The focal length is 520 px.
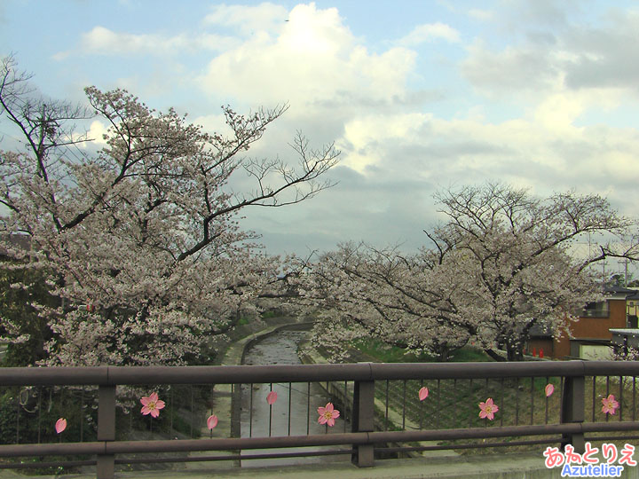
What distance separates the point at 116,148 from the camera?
12883mm

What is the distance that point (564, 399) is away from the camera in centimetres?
549

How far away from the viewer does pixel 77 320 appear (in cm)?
1159

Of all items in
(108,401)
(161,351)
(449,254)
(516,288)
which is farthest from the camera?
(449,254)

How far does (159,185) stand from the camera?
45.1 ft

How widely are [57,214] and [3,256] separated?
6299 mm

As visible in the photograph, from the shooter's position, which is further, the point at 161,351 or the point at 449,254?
the point at 449,254

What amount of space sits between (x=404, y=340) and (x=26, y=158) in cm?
1289

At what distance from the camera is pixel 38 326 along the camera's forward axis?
11.6 meters

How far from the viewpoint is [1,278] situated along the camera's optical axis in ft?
40.8

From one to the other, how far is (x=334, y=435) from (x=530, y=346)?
87.2 ft

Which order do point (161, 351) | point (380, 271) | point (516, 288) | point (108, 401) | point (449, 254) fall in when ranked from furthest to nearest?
point (449, 254) > point (380, 271) > point (516, 288) > point (161, 351) > point (108, 401)

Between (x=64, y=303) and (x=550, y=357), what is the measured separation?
2464cm

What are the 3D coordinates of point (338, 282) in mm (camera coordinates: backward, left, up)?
(-17125, -624, -1408)

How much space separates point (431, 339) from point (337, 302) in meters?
3.30

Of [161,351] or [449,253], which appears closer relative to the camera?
[161,351]

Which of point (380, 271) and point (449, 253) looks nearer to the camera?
point (380, 271)

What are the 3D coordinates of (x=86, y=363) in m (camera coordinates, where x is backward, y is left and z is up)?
(-10.38, 4.62, -2.45)

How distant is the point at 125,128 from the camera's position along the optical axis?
39.3 feet

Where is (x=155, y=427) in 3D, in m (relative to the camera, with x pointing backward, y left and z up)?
(-12.36, 3.86, -4.45)

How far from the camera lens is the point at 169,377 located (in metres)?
4.50

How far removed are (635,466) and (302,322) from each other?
65.6 meters

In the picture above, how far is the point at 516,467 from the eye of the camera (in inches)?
199
